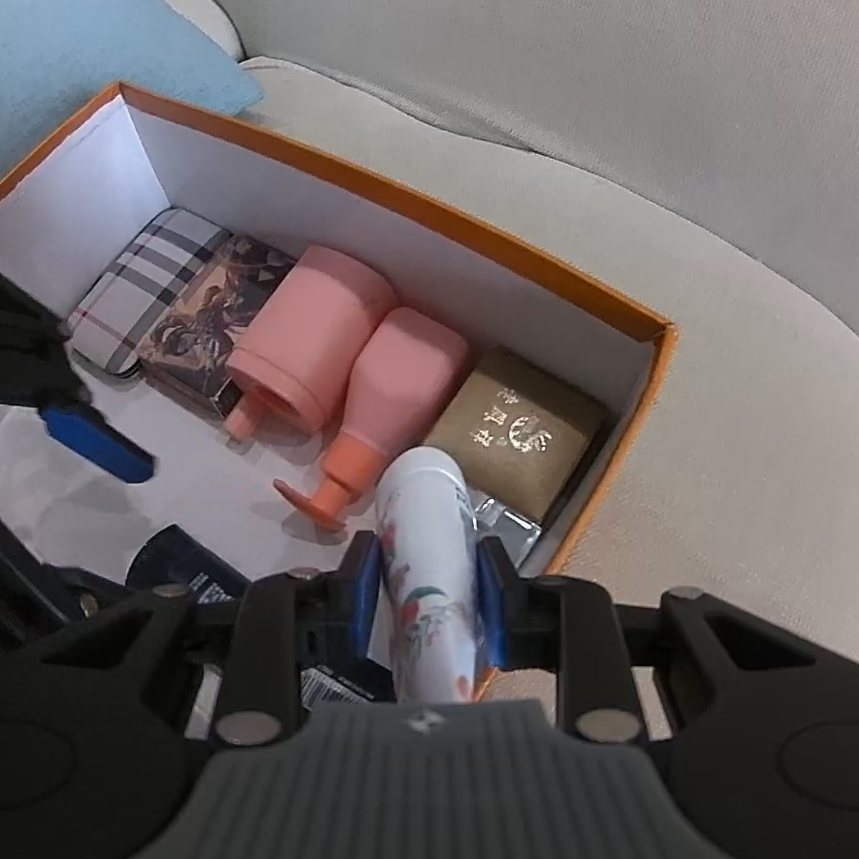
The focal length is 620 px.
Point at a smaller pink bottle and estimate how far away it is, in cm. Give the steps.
Location: (410, 365)
Endpoints: (311, 517), (439, 324)
Size in pixels = √((439 - 311)² + (517 - 324)²) = 232 px
Physical size ≈ 9.8 cm
Depth = focal length · physical size / size in pixels = 620 · 9.8 / 232 = 26.2 cm
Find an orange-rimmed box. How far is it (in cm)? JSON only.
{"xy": [137, 153], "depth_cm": 30.2}
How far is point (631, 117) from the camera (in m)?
0.376
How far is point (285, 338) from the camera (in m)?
0.253
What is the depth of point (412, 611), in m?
0.118
